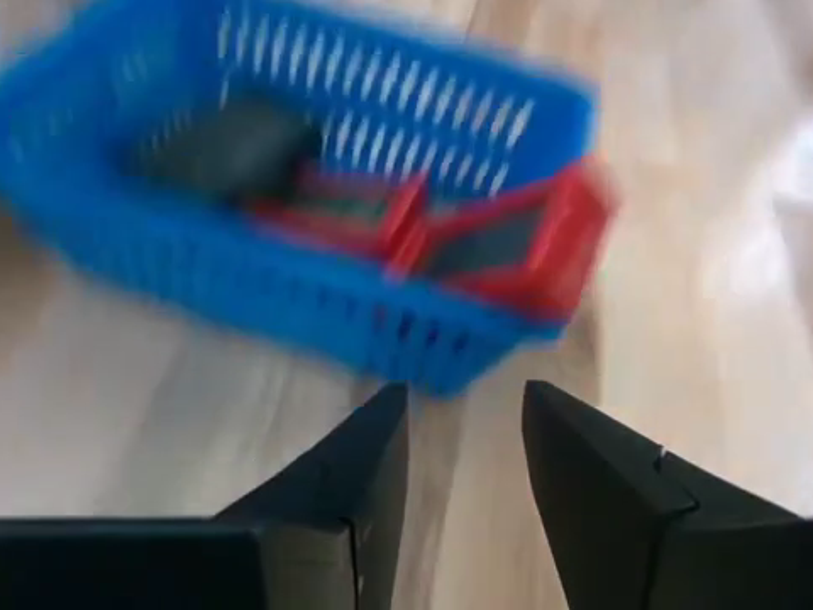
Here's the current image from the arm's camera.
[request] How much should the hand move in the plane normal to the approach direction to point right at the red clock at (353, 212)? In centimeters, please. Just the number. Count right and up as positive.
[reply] (-3.3, 2.4)
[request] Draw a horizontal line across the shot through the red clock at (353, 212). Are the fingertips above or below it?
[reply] below
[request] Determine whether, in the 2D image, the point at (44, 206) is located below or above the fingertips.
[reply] above
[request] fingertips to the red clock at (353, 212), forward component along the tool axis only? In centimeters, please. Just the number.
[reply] 8.6
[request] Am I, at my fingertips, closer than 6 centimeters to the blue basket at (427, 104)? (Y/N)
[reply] N
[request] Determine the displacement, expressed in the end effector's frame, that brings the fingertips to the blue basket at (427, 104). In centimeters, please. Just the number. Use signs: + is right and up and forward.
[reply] (-0.8, 5.8, 11.4)
